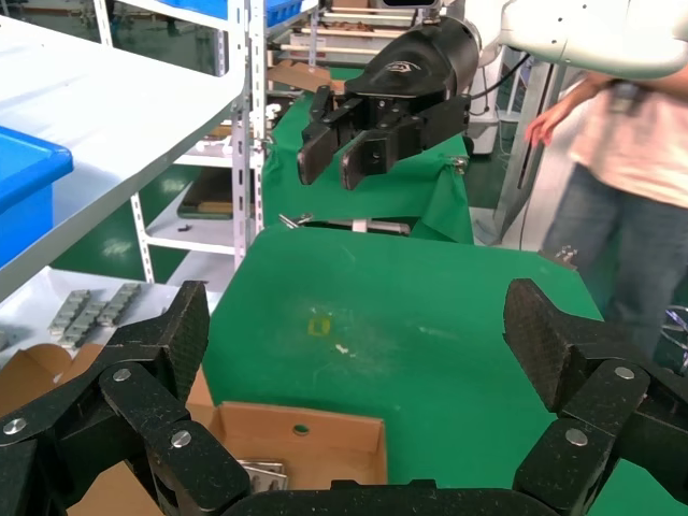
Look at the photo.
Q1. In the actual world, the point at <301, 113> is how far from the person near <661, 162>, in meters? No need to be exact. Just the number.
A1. 1.05

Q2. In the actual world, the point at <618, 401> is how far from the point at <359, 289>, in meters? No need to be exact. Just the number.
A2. 0.66

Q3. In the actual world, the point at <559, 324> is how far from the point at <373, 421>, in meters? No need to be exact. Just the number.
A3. 0.39

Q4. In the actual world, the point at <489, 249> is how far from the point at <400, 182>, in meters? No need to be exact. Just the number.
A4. 0.51

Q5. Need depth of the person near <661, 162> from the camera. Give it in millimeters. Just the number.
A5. 1177

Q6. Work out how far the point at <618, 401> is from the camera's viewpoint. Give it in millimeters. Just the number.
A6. 96

